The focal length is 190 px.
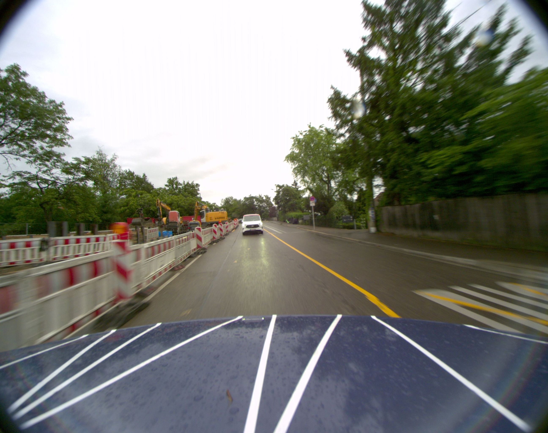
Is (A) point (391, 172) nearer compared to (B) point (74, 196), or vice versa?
(A) point (391, 172)

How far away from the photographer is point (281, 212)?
4776 cm

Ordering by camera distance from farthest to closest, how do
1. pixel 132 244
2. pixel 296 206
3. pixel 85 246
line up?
1. pixel 296 206
2. pixel 132 244
3. pixel 85 246

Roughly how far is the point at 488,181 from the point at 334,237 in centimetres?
748

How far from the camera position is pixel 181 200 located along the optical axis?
130ft

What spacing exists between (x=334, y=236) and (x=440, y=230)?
573 cm

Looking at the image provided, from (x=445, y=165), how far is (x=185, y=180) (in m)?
56.1

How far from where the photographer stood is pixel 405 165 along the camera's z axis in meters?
7.69

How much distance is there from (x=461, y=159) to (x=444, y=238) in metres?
3.40

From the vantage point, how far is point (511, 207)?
5.89 meters

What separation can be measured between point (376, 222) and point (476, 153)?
251 inches

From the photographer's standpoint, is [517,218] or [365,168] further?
[365,168]

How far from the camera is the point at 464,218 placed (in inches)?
284

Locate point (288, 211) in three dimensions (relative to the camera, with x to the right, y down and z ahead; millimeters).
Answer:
(2716, -1542, 40283)

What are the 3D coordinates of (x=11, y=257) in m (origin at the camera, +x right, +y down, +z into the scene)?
(-10.90, 1.60, 7.94)

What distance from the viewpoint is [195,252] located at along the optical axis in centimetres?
908

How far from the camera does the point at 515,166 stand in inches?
221

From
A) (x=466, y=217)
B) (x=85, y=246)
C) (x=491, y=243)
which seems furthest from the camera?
(x=85, y=246)

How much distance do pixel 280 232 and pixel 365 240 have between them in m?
9.21

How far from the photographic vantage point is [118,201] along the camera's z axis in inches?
1076

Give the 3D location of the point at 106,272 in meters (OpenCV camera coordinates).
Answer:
(-2.68, 0.86, 3.06)

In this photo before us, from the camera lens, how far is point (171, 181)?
156ft

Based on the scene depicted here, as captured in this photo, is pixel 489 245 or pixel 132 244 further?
pixel 132 244
